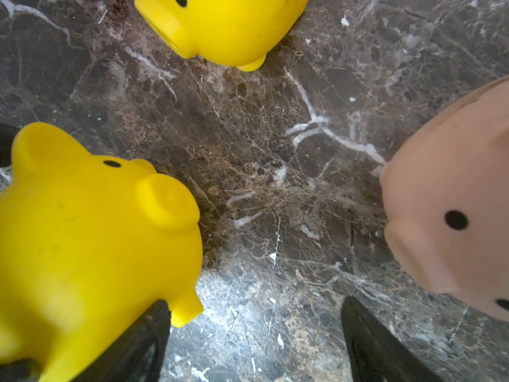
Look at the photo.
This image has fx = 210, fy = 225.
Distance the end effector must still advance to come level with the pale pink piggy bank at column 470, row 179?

Approximately 1.3 centimeters.

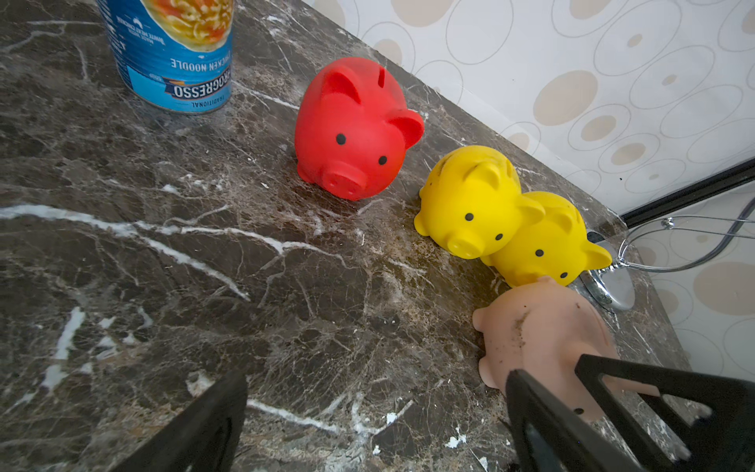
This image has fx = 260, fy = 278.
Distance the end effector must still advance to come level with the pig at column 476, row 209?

Approximately 16.4 centimeters.

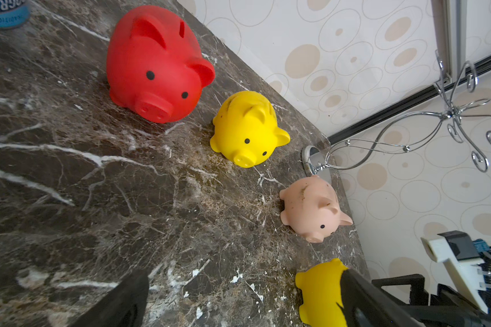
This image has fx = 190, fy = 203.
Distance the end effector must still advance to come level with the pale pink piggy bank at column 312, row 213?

Approximately 21.2 centimeters.

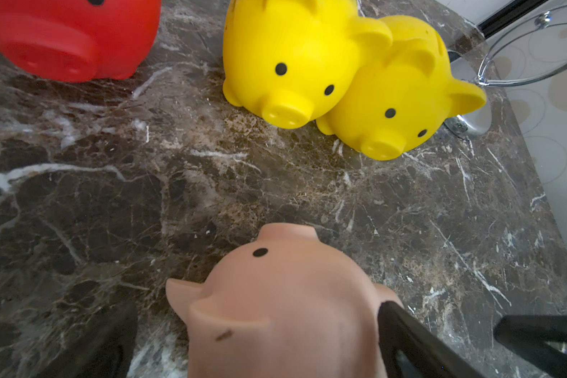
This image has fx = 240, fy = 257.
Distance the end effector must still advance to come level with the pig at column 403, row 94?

Approximately 12.3 centimeters.

